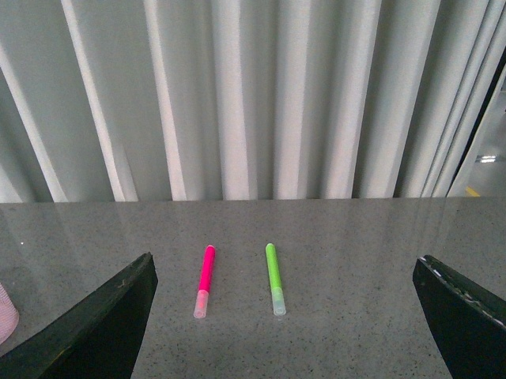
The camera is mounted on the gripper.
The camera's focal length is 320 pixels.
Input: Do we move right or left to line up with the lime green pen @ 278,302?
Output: right
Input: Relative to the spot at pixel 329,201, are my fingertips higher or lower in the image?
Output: lower
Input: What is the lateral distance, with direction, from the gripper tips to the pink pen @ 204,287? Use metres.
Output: 0.077 m to the left
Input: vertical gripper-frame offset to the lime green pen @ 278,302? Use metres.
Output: 0.267 m down
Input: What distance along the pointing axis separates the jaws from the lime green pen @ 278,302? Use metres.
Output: 0.215 m
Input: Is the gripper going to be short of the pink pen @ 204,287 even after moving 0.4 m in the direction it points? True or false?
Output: false
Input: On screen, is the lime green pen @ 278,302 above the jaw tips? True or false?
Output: false
